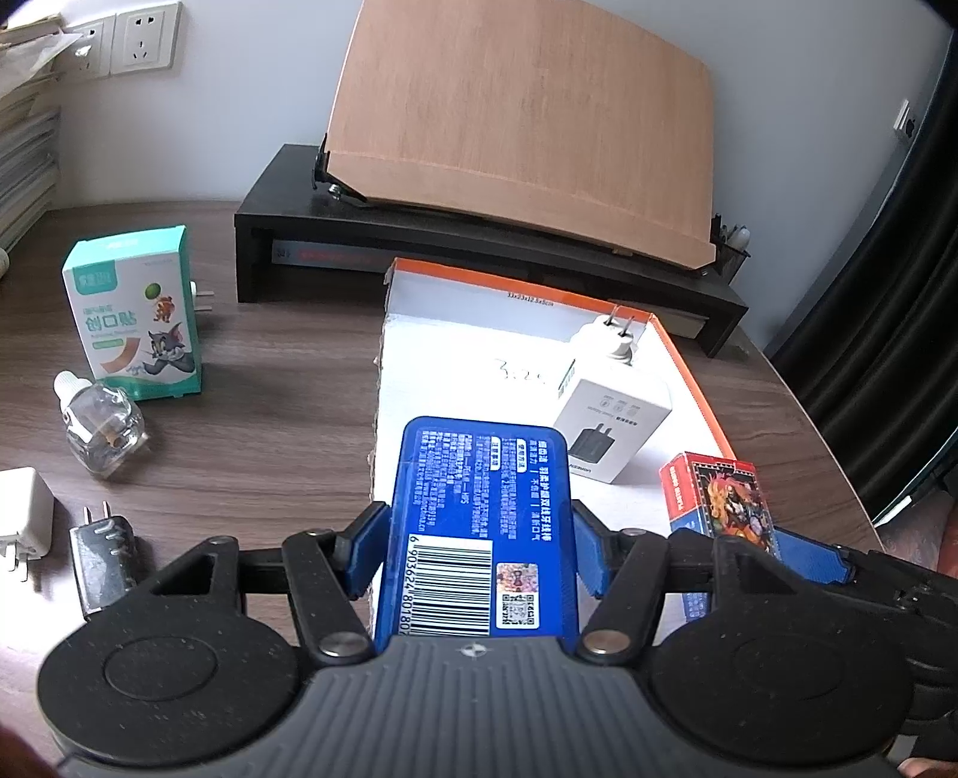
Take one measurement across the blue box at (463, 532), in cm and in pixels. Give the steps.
Real size ≈ 5.5 cm
Endpoints: (390, 533), (573, 532)
Apparent size = √((573 − 390)² + (533 − 532)²) = 183 px
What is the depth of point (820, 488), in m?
0.366
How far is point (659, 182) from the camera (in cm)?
38.0
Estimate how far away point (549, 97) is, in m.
0.327
